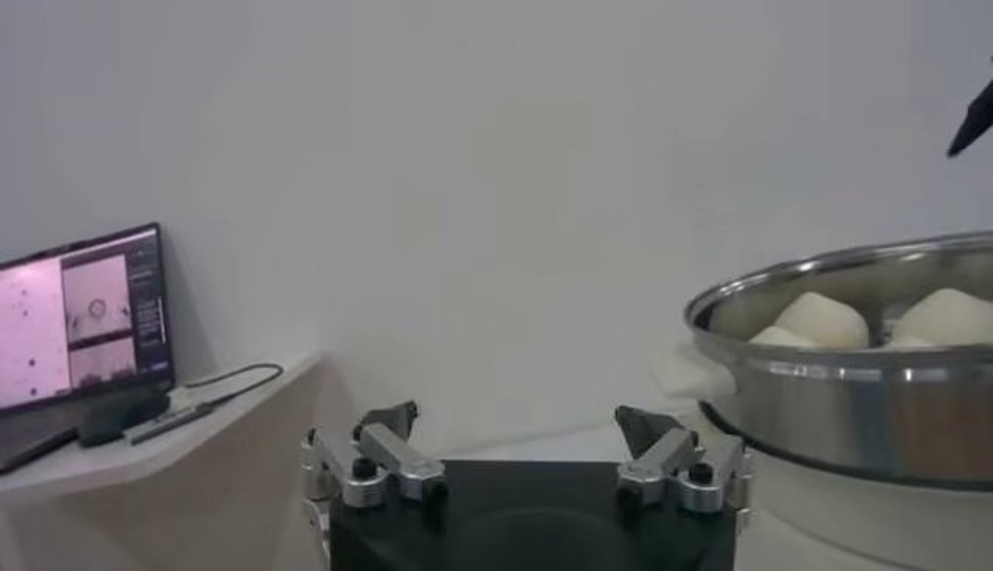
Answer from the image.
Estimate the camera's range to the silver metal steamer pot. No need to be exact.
I'd say 25 centimeters.
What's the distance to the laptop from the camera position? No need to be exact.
80 centimeters or so.
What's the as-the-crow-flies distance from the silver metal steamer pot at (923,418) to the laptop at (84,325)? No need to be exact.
I get 103 centimeters.
